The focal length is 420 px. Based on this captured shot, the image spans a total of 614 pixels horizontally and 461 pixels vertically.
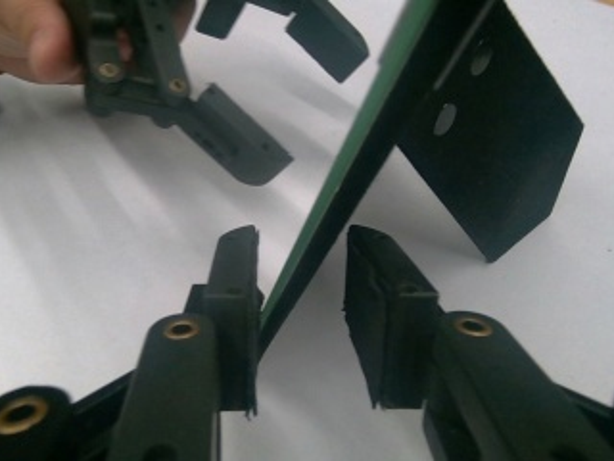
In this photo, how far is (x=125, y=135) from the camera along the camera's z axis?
0.23 metres

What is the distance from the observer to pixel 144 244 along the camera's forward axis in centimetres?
18.1

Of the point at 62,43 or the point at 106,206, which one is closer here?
the point at 62,43

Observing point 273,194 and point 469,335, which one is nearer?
point 469,335

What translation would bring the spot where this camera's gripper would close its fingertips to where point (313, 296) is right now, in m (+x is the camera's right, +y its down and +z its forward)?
(0.004, 0.018, 0.057)

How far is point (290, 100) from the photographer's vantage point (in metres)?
0.26

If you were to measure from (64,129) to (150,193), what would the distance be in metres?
0.08

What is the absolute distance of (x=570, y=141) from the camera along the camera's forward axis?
0.574 feet

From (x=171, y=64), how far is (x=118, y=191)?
81 millimetres

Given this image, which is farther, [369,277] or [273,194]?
[273,194]

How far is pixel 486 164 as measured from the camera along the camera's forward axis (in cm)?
15.3

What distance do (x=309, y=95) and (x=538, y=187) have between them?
0.461 feet

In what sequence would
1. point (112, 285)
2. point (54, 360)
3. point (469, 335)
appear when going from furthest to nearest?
point (112, 285) → point (54, 360) → point (469, 335)

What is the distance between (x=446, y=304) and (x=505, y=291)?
2.7cm

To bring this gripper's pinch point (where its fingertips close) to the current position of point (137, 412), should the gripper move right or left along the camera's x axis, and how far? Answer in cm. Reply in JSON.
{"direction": "left", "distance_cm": 2.0}

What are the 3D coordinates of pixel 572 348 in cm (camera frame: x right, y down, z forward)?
(9.8, 4.4, 16.4)

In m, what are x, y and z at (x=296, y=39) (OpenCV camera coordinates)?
(-0.006, -0.097, 0.213)

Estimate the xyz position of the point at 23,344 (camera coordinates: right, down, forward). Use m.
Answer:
(-0.108, 0.044, 0.148)

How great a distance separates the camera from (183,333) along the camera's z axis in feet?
0.23

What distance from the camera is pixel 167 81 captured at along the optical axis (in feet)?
0.47

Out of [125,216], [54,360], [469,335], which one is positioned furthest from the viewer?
[125,216]

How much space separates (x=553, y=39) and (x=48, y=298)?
0.37 meters

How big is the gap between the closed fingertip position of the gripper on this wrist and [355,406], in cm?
6.3

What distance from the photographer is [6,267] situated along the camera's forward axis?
169 mm

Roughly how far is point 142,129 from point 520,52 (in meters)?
0.19

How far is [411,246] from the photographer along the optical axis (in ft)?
0.62

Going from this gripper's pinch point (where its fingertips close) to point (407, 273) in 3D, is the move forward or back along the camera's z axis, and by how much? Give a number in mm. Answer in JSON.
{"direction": "back", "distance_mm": 30}
